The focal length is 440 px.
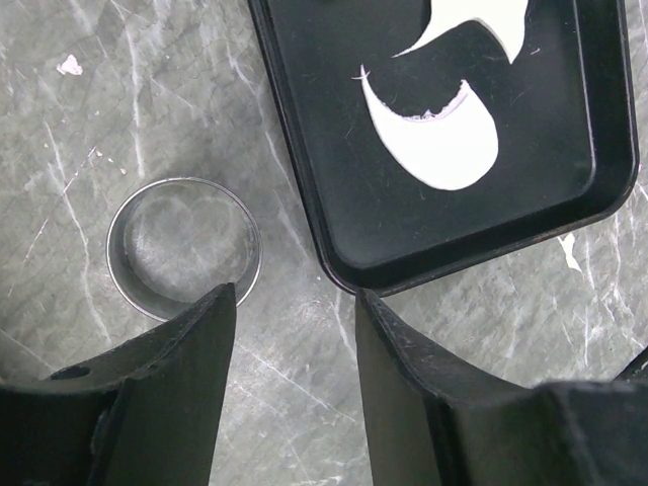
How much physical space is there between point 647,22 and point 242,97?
30.2cm

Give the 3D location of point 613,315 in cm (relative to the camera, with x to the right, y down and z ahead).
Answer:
(23.6, 5.9, 35.9)

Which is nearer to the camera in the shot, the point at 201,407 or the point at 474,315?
the point at 201,407

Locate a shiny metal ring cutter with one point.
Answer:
(183, 246)

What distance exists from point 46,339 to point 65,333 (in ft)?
0.04

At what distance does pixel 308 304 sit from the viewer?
0.29 metres

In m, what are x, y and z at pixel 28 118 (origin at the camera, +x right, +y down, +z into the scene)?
(-0.163, -0.069, 0.236)

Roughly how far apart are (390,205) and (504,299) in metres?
0.12

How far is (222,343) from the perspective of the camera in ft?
0.42

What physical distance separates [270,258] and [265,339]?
5.5cm

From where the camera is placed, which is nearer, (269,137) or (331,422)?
(269,137)

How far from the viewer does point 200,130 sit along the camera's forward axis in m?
0.26

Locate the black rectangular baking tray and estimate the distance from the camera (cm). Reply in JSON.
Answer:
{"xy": [321, 152], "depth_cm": 27.8}

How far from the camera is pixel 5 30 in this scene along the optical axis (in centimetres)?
22.7

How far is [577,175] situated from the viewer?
327 millimetres

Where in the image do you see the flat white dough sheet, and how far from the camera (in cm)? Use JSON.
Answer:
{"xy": [437, 147], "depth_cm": 29.5}

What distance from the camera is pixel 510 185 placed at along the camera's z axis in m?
0.31

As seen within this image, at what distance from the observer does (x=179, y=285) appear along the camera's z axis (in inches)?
10.63

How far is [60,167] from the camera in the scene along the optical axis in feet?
0.80
